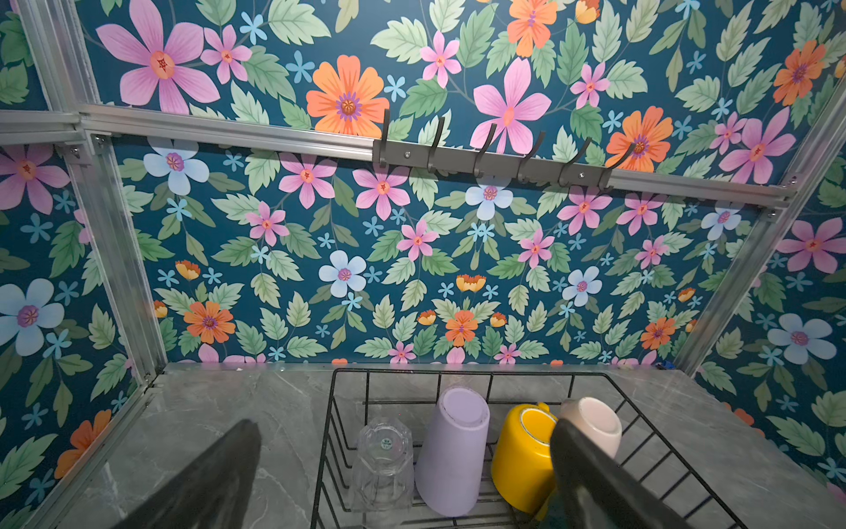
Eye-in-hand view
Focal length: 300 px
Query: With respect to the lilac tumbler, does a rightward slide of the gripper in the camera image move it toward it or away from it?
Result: Toward it
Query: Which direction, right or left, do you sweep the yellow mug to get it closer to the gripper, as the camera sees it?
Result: Left
